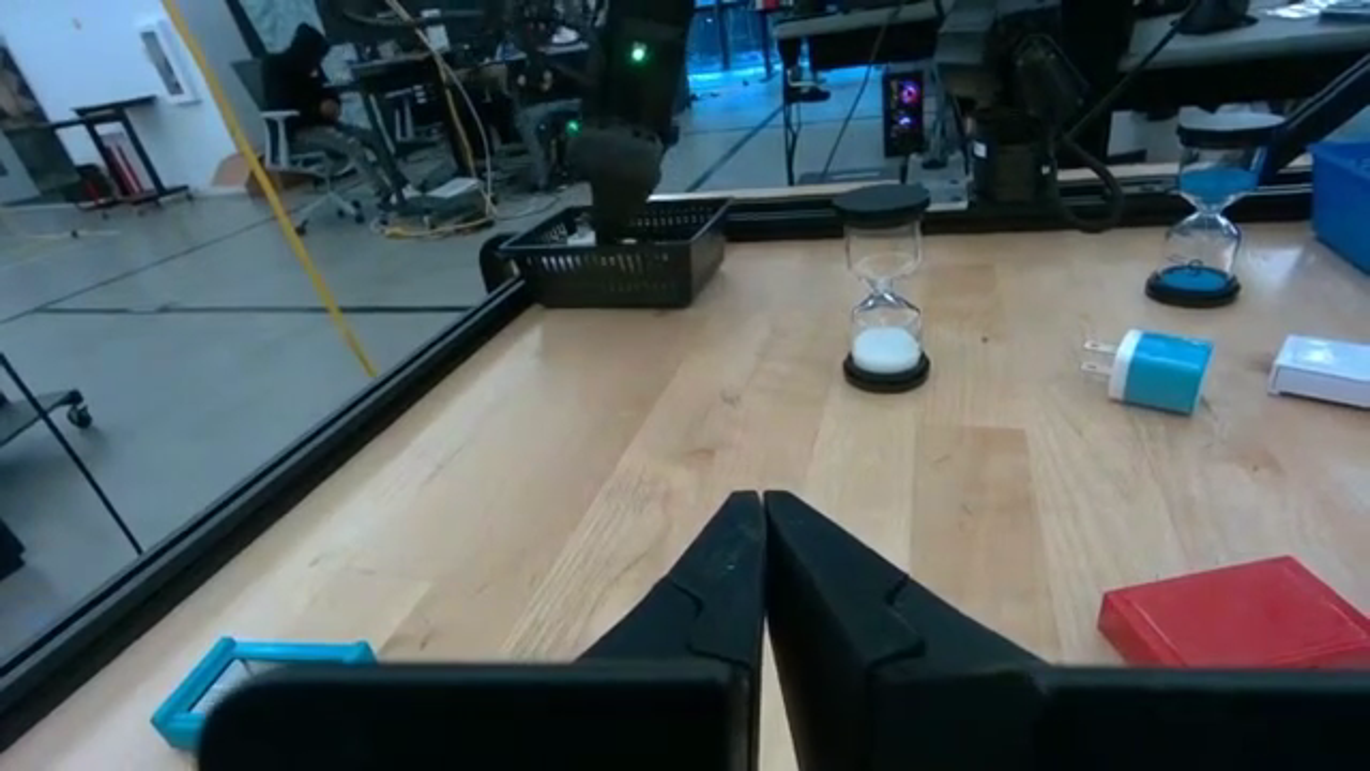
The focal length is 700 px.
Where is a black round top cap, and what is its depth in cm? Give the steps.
Location: (883, 204)
Endpoints: (835, 206), (927, 206)
Size in the image = 927 − 835 = 92 px
Real size ≈ 4.3 cm
Depth = focal length × real size / size in the image = 700 × 4.3 / 92 = 32.7 cm
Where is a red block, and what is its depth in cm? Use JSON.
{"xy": [1253, 617], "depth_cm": 20.0}
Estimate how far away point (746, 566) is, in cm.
7.8
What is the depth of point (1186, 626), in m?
0.20
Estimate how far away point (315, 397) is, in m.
2.41
